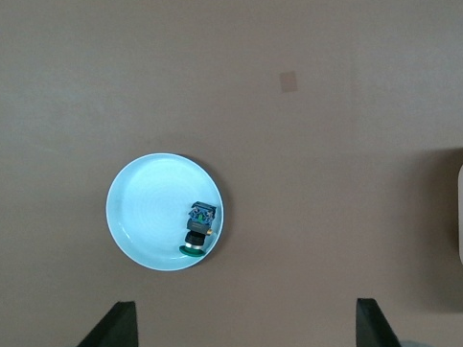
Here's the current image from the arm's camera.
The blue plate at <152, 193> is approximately 0.183 metres in width.
